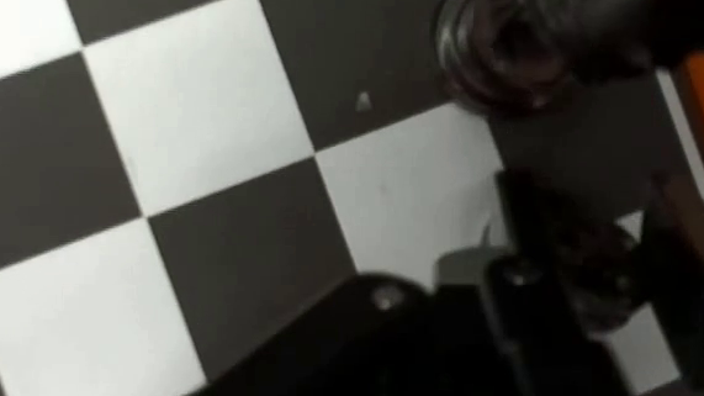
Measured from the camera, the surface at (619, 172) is 20.9 centimetres away.
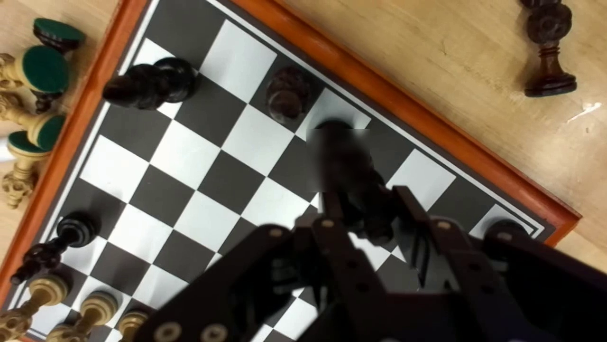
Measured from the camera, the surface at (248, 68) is 23.8 centimetres away.
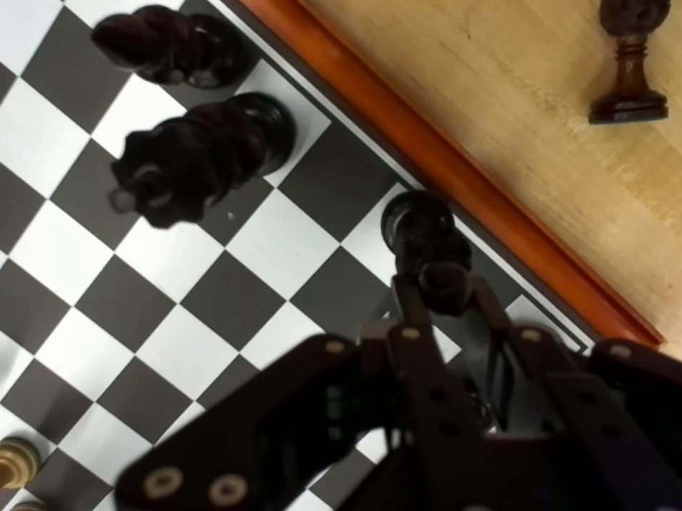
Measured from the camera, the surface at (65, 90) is 23.6 centimetres away.
